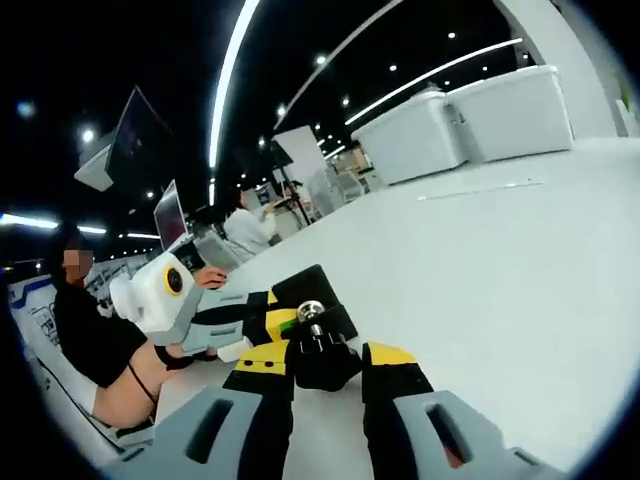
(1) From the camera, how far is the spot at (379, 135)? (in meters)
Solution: The spot at (379, 135) sits about 0.7 m away.
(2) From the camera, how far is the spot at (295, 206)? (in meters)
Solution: The spot at (295, 206) sits about 2.1 m away.
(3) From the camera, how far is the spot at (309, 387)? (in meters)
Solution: The spot at (309, 387) sits about 0.1 m away.
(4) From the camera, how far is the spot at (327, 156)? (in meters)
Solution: The spot at (327, 156) sits about 4.9 m away.
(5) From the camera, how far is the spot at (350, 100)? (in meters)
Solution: The spot at (350, 100) sits about 4.2 m away.
